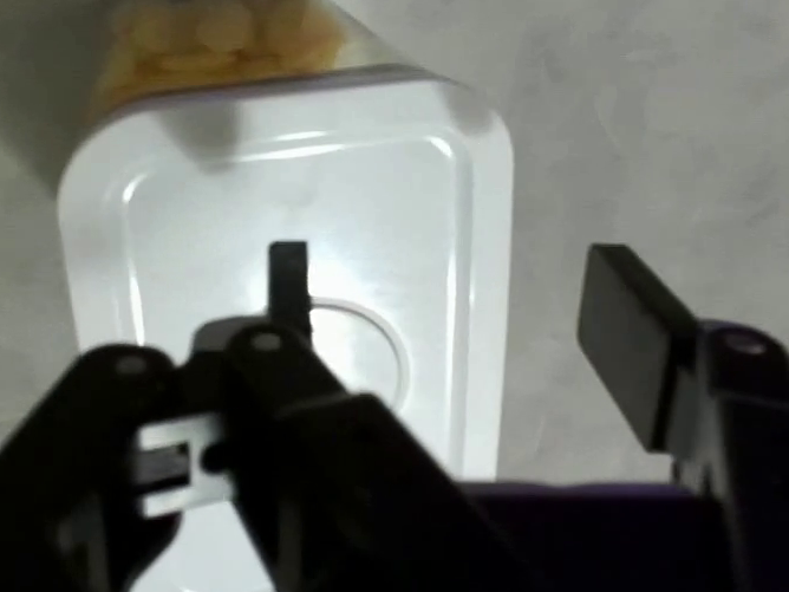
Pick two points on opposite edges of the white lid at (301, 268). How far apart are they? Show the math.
Physical size ~ 10.6 cm
Edge pixels: (65, 257), (507, 279)
Size in pixels = sqrt((507 - 65)**2 + (279 - 257)**2) = 443 px
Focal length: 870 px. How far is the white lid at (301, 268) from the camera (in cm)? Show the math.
Depth = focal length * physical size / size in pixels = 870 * 10.6 / 443 = 20.8 cm
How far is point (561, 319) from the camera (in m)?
0.43
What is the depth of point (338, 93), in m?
0.19
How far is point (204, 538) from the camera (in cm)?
23.2
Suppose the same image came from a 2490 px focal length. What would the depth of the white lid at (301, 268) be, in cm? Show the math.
Depth = focal length * physical size / size in pixels = 2490 * 10.6 / 443 = 59.6 cm
